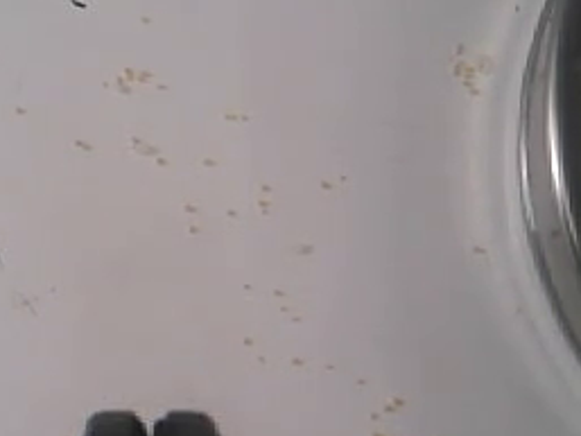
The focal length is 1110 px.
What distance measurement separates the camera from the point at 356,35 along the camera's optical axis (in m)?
0.28

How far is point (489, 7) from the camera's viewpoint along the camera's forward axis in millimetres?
288

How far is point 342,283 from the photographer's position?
274 millimetres

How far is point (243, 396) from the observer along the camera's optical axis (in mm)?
268

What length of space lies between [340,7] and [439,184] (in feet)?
0.17

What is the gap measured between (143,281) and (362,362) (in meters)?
0.06

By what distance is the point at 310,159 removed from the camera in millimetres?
279

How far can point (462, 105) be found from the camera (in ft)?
0.93

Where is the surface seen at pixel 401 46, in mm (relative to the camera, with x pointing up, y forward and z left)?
(43, 285, -27)

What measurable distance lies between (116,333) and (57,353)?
1.5cm

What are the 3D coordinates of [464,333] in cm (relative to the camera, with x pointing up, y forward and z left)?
(-2.7, 27.4, -4.1)

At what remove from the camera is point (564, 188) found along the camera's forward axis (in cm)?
24.3

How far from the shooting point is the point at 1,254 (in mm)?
269

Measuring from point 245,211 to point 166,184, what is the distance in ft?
0.07

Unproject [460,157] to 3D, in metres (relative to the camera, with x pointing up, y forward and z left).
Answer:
(0.015, 0.281, -0.041)

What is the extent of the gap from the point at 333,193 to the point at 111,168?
0.181ft

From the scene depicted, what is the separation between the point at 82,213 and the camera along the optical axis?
0.27 metres

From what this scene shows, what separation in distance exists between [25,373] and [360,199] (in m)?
0.09
